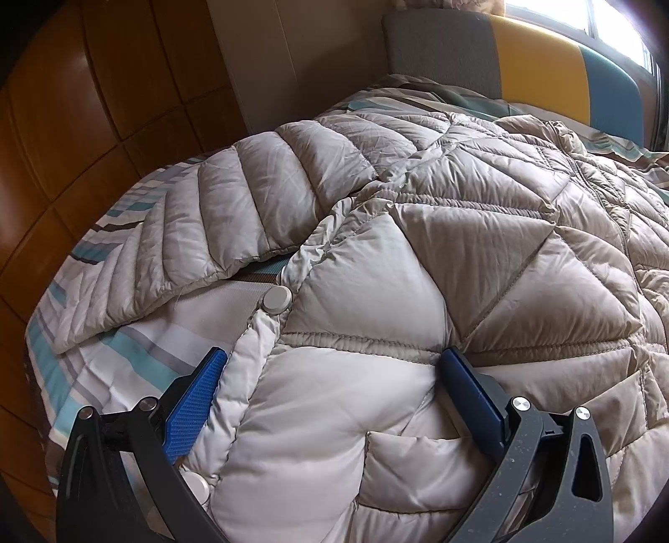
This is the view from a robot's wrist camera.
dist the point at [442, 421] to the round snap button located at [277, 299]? about 3.5 in
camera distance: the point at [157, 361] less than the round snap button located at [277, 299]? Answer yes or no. no
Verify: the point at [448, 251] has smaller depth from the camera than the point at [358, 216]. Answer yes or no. yes
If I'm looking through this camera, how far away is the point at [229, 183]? about 7.6 in
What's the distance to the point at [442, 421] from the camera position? about 3.4 in
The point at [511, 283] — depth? about 4.0 in
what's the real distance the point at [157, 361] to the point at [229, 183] about 5.9 in
